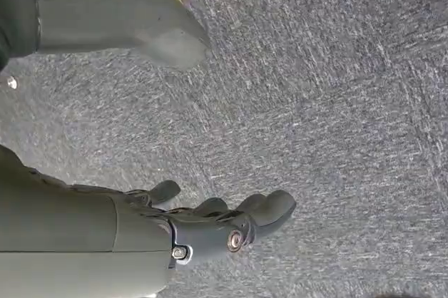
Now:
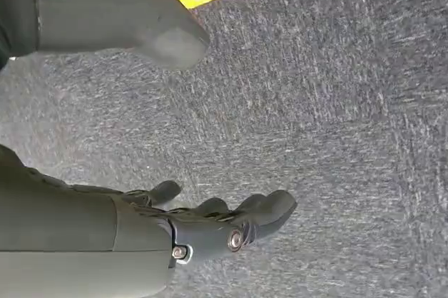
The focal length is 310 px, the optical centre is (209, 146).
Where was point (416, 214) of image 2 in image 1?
[440, 165]
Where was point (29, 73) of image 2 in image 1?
[31, 98]
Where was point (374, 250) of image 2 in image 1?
[403, 213]
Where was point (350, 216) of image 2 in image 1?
[372, 181]
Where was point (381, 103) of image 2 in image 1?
[382, 54]
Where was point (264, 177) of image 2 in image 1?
[276, 157]
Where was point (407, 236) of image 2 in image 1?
[436, 191]
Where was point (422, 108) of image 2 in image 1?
[426, 50]
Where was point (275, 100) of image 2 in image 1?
[274, 75]
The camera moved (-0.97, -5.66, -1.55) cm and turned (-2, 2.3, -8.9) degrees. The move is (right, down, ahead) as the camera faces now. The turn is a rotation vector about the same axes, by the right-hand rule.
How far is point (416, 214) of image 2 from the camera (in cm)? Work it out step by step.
Match in image 1: (440, 165)
Lens distortion: small
Without the rotation = (440, 165) rotated by (2, -2.3, 8.9) degrees = (416, 187)
Disparity in y = 187 - 214 = -27 px
Pixels from centre = 187 - 146 = 41 px
Depth = (focal length × move down - pixels from centre × move ahead) / disparity = (310 × (-5.66) - 41 × (-1.55)) / (-27) = (-1754.6 - (-63.55)) / (-27) = -1691.05 / (-27) = 62.6 cm
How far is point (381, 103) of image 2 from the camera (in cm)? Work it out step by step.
Match in image 1: (382, 54)
Lens distortion: small
Without the rotation = (382, 54) rotated by (2, -2.3, 8.9) degrees = (380, 71)
Disparity in y = 71 - 103 = -32 px
Pixels from centre = 71 - 146 = -75 px
Depth = (focal length × move down - pixels from centre × move ahead) / disparity = (310 × (-5.66) - (-75) × (-1.55)) / (-32) = (-1754.6 - 116.25) / (-32) = -1870.85 / (-32) = 58.5 cm
